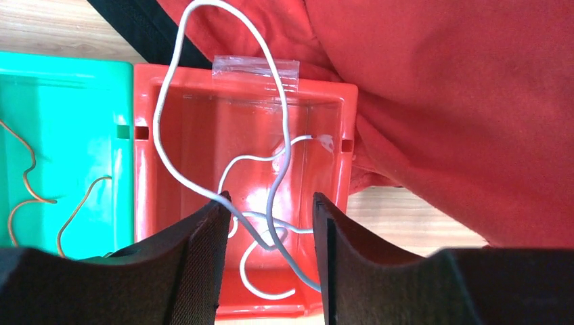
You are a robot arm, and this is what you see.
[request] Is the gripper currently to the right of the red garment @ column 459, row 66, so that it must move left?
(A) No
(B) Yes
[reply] A
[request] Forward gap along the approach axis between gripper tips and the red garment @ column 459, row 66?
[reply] 0.019 m
